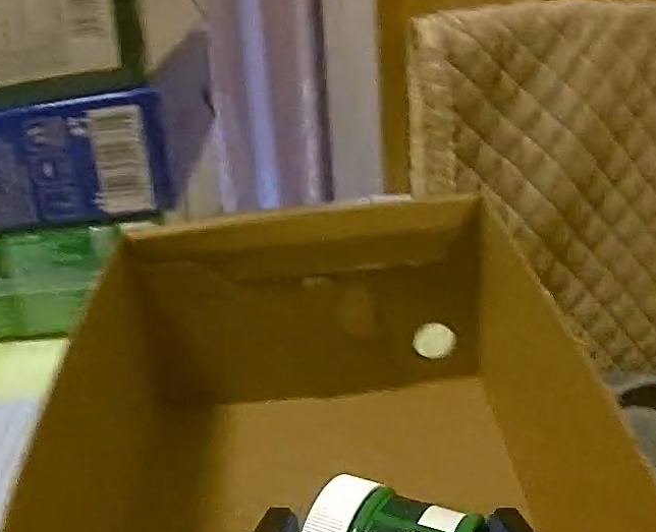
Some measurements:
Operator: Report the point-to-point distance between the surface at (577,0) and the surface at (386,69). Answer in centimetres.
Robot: 19.5cm.
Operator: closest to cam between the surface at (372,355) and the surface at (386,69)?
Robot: The surface at (372,355).
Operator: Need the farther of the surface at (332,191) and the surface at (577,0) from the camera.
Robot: The surface at (332,191).
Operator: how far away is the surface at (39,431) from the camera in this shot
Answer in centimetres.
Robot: 27.5cm.
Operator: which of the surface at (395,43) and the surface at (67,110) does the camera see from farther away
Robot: The surface at (395,43).
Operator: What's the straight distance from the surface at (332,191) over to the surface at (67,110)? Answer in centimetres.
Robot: 116.0cm.
